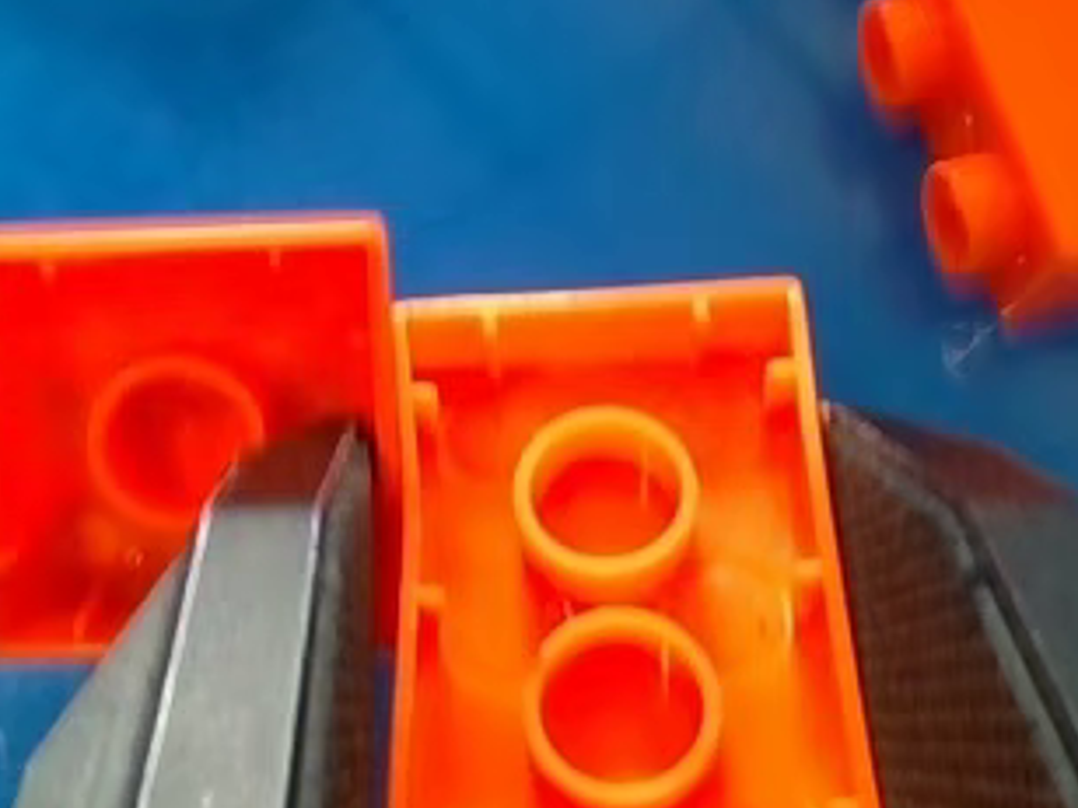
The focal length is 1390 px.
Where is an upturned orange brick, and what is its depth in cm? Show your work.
Pixel: (635, 799)
Endpoints: (393, 748), (866, 748)
Span in the image = 866 − 393 = 473 px
Physical span ≈ 3.0 cm
Distance from the camera = focal length × physical span / span in the image = 1390 × 3.0 / 473 = 8.8 cm
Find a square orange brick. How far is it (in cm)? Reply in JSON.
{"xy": [113, 417], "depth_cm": 10.5}
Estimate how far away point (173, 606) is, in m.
0.078
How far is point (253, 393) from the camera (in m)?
0.104
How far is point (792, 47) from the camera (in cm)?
12.7
